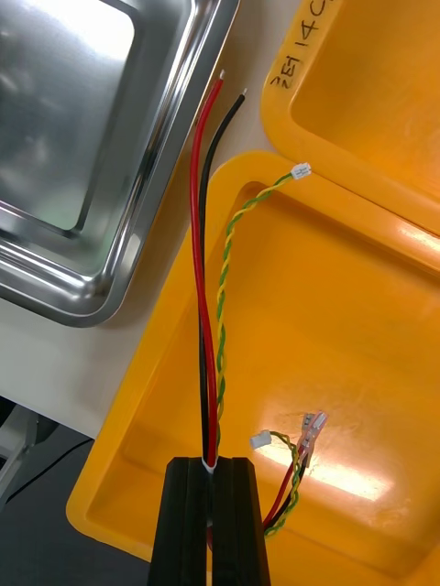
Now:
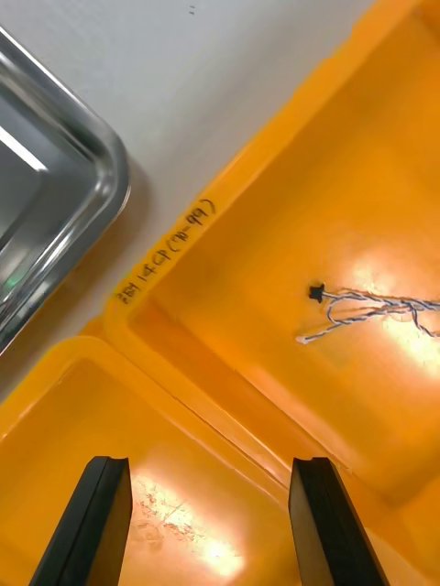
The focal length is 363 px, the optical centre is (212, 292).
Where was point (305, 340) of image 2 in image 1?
out of view
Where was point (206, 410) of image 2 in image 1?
[415, 209]
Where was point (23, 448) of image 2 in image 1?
[188, 350]
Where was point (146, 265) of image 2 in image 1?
[303, 23]
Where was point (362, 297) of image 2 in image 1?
out of view
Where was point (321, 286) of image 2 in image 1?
out of view
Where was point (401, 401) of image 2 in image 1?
out of view
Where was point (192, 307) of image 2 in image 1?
[342, 124]
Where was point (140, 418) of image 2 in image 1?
[308, 284]
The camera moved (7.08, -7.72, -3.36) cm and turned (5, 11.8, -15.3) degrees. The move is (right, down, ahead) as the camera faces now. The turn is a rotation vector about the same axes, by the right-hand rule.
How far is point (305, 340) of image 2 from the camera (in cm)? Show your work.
Same point in image 1: out of view, so can't triangulate
Estimated depth: about 28.7 cm
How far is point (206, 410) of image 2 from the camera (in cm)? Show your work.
Same point in image 1: (415, 209)
Lens distortion: small
With the camera's turn undone = (415, 209) rotated by (-5, -11.8, 15.3) degrees = (334, 289)
Parallax in x = 334 - 206 = 128 px
Pixels from centre = 334 - 212 = 122 px
Depth = (focal length * move right - pixels from centre * move ahead) / parallax = (363 * 7.08 - 122 * (-3.36)) / 128 = (2570.04 - (-409.92)) / 128 = 2979.96 / 128 = 23.3 cm
